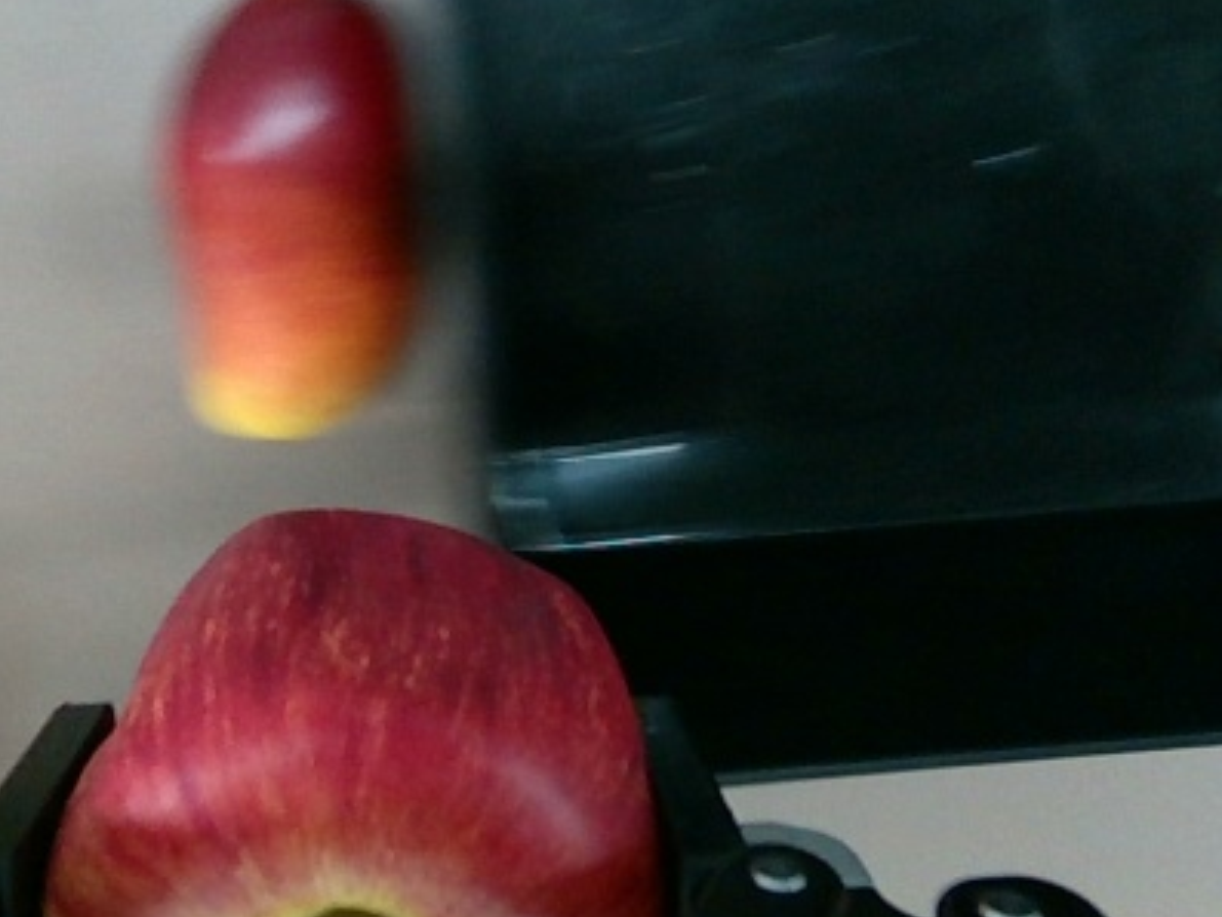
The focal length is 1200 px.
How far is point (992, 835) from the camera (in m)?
0.401
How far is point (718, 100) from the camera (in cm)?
33.2
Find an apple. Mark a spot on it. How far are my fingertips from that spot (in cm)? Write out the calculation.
Where the fingertips would meet: pixel (371, 750), depth ≈ 16.4 cm
Apple: pixel (364, 807), depth ≈ 11.5 cm
Forward = object depth - fingertip depth = 11.5 - 16.4 = -4.9 cm
Right of the fingertips ≈ 0.2 cm
Down from the fingertips ≈ -1.3 cm
Total distance = sqrt(forward^2 + right^2 + down^2) = sqrt((-4.9)^2 + 0.2^2 + (-1.3)^2) = 5.1 cm
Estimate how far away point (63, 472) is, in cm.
36.0
